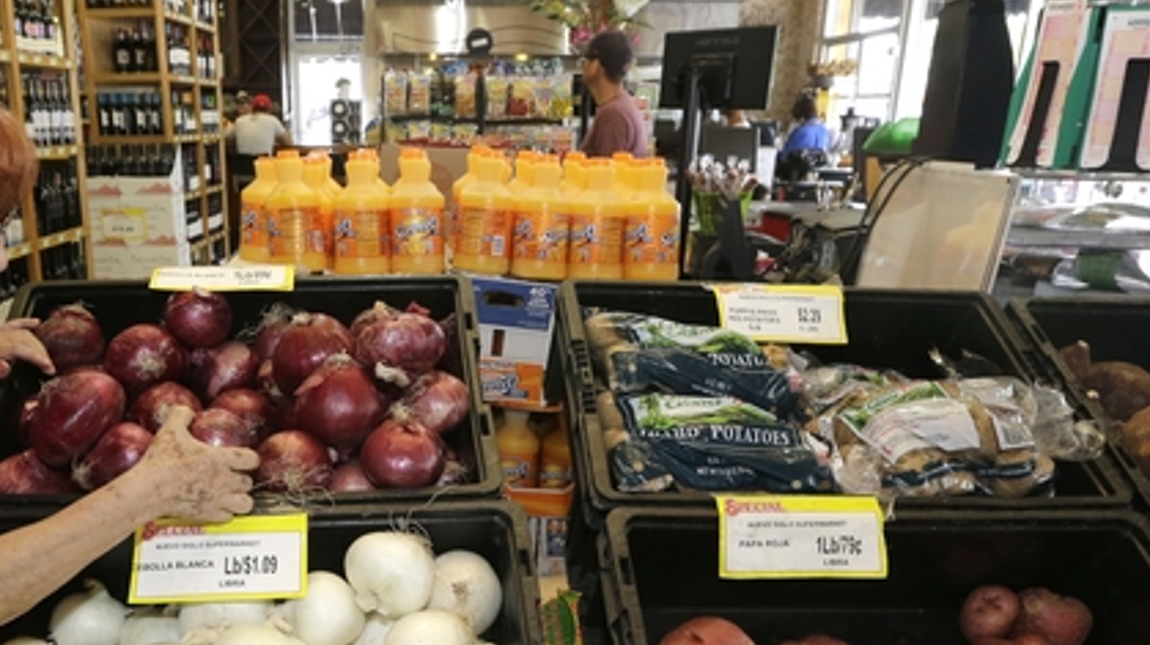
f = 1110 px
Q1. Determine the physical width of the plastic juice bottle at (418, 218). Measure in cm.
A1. ~7.7 cm

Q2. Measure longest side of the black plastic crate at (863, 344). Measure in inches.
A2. ~23.9 in

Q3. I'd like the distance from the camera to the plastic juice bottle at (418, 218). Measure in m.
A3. ~1.615 m

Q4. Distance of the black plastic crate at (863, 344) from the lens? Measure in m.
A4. ~1.302 m

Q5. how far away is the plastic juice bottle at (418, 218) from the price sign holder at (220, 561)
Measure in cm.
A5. ~83.1 cm

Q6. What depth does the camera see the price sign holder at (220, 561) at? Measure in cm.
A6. ~89.7 cm

